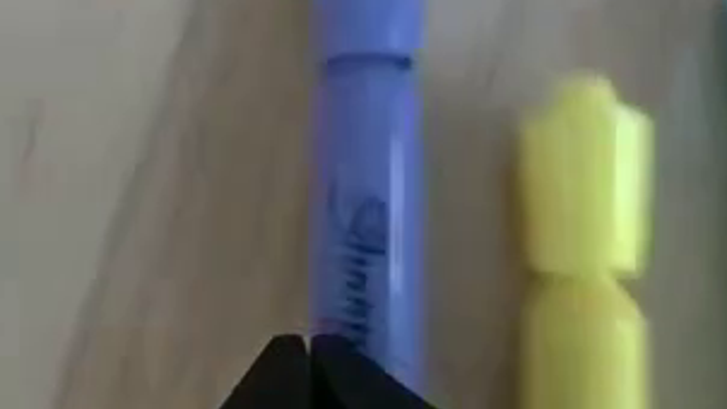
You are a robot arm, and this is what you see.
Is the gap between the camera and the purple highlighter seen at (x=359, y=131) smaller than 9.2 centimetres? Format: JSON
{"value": false}
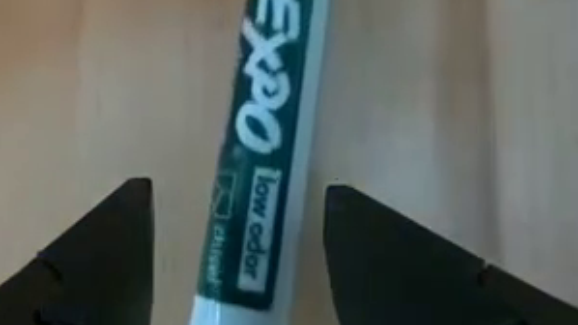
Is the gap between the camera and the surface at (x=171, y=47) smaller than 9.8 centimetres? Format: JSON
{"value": false}
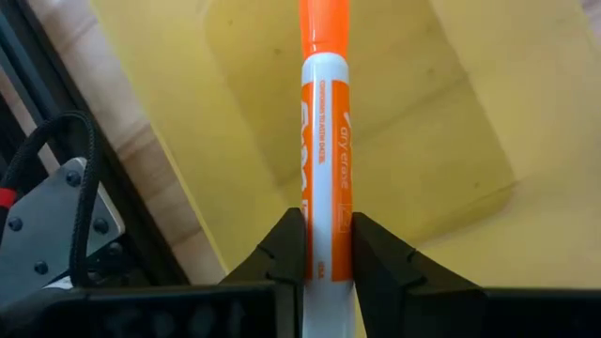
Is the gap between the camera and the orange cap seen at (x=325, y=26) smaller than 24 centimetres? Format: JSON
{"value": true}
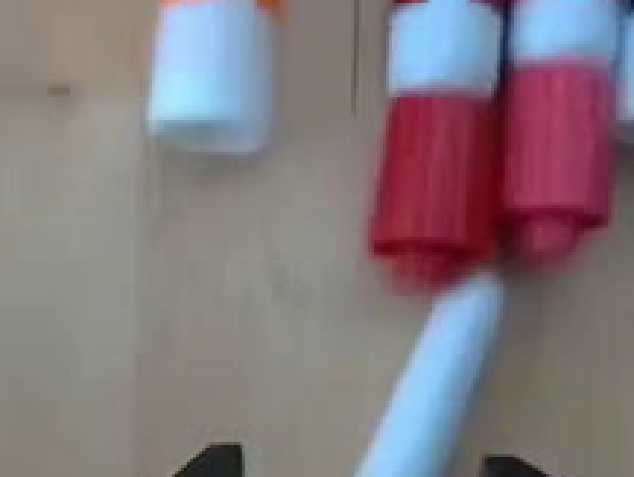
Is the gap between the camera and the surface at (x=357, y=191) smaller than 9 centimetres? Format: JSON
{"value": false}
